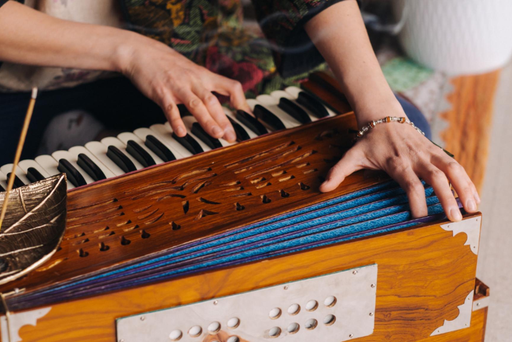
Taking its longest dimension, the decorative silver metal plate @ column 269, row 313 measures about 262 millimetres.
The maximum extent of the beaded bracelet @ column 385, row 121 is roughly 65 millimetres.
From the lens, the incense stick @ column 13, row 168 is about 855 millimetres away.
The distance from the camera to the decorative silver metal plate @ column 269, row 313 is 888 millimetres.
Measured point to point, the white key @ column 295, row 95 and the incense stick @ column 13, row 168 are 459 millimetres apart.
